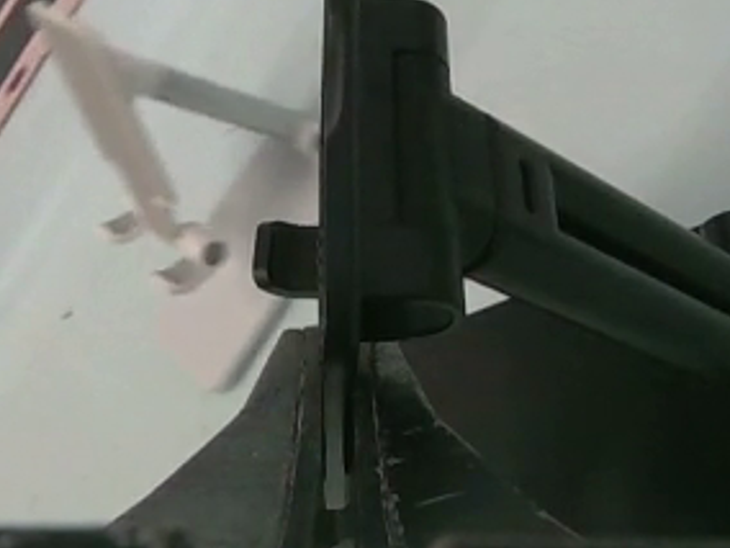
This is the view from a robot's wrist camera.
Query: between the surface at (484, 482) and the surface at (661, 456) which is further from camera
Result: The surface at (661, 456)
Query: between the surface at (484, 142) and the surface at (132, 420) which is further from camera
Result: The surface at (132, 420)
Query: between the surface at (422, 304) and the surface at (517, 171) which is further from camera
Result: The surface at (517, 171)
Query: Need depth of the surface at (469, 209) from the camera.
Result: 13 cm
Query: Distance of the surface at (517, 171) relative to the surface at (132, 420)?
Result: 31 cm
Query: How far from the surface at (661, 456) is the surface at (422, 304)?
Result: 12 cm
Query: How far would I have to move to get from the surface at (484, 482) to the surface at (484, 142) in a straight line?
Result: 6 cm
